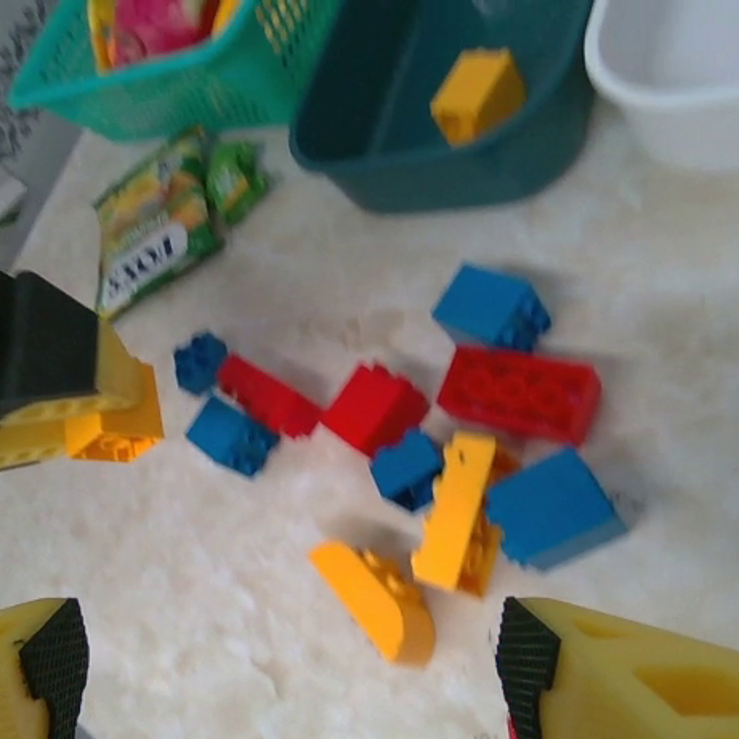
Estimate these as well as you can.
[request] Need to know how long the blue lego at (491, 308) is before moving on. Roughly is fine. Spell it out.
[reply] Two inches.
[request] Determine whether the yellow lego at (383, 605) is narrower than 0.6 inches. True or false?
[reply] False.
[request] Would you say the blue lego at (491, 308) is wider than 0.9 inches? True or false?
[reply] True.
